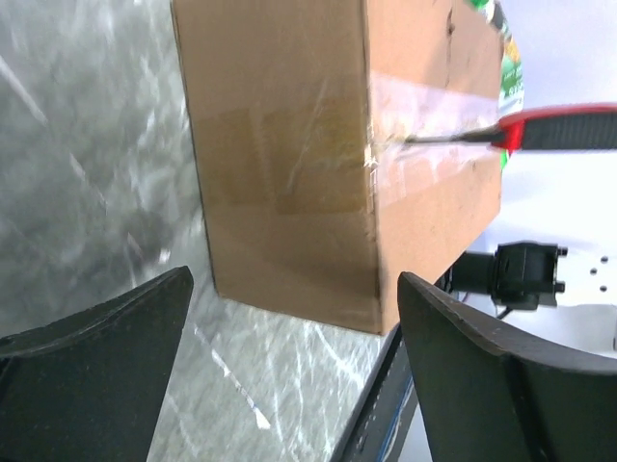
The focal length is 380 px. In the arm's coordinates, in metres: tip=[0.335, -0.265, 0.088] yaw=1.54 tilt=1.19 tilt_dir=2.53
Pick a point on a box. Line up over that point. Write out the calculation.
Box: at (307, 91)
Going straight down, the gripper lands at: (176, 267)
Offset right in the picture ≈ 0.004 m
Offset up in the picture ≈ 0.074 m
Picture right, in the arm's axes = (cos(yaw), sin(yaw)) = (cos(1.54), sin(1.54)) = (0.031, 1.000)
Picture up, in the arm's axes = (-sin(yaw), cos(yaw)) = (-1.000, 0.031)
Move = offset right * picture right + offset up * picture up = 0.004 * (0.031, 1.000) + 0.074 * (-1.000, 0.031) = (-0.074, 0.006) m
Target = tip + move = (0.335, -0.265) + (-0.074, 0.006) = (0.261, -0.259) m
Distance to move = sqrt((-0.074)^2 + 0.006^2) = 0.074 m
Already lined up (within 0.02 m)? 0.074 >= 0.02, so no
